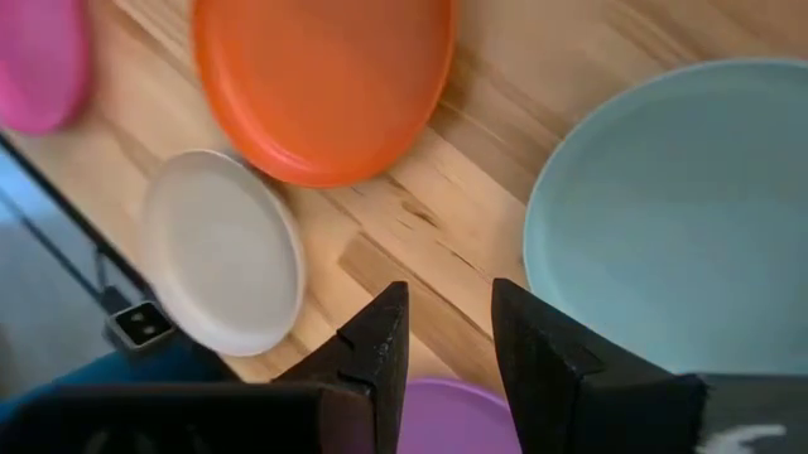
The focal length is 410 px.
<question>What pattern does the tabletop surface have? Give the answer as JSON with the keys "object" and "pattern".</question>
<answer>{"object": "tabletop", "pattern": "wood grain"}</answer>
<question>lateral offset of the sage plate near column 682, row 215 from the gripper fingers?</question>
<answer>14.1 cm right</answer>
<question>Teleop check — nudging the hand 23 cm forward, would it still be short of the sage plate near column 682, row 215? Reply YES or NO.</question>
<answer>NO</answer>
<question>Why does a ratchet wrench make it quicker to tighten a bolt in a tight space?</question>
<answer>Its ratchet lets the handle swing back without turning the bolt, so you don't have to lift and reposition the wrench.</answer>
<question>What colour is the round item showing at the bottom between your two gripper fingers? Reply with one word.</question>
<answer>Purple</answer>
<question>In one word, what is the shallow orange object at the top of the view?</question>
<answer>Plate</answer>
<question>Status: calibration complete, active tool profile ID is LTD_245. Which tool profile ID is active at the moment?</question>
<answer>The active tool profile ID is LTD_245.</answer>
